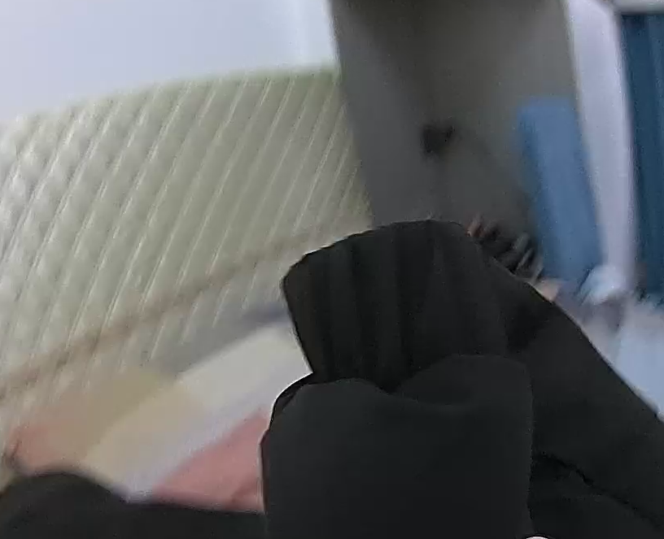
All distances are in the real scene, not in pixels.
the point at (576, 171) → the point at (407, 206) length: 44.8 centimeters
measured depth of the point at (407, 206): 128.2 centimeters
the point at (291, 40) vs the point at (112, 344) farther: the point at (291, 40)
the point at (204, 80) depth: 82.1 centimeters
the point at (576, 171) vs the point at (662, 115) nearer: the point at (576, 171)
